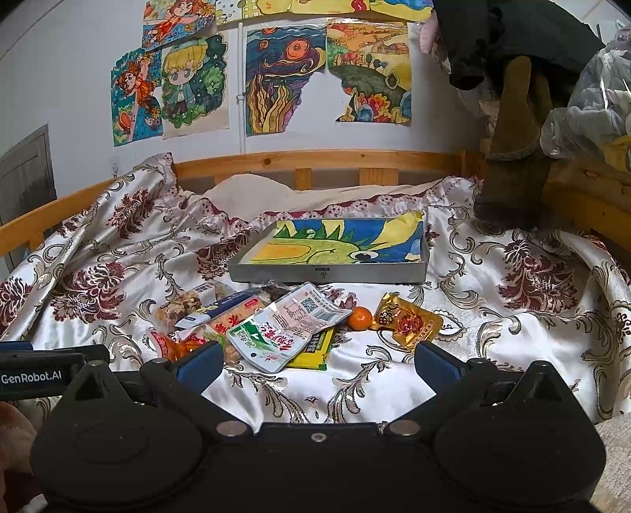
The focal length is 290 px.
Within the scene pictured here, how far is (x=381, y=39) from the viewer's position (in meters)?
0.664

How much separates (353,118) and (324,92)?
0.382 feet

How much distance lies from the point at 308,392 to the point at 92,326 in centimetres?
32.3

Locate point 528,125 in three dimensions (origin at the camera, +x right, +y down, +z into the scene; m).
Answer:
(0.356, -0.250, 0.363)

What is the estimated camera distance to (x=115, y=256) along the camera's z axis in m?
0.491

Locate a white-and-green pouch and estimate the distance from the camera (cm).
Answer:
(284,328), 37.3 cm

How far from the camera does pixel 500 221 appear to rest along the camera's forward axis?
1.526 ft

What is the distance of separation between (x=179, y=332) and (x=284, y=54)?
813 mm

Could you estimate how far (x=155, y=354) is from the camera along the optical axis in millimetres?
309

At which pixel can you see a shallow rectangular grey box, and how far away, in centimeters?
(327, 273), 45.9 centimeters

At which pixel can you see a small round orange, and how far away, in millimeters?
(360,318), 382 millimeters

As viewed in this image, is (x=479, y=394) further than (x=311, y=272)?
No

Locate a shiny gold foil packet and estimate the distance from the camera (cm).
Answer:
(408,322), 36.3 cm

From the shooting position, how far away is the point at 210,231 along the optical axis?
659 millimetres

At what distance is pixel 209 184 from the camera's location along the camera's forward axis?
83.4cm

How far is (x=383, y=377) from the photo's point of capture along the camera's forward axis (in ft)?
0.884

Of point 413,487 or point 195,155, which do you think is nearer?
point 413,487

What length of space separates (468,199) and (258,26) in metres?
0.788

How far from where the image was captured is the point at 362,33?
2.163 ft

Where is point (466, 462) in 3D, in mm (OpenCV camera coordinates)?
(27, 35, 41)
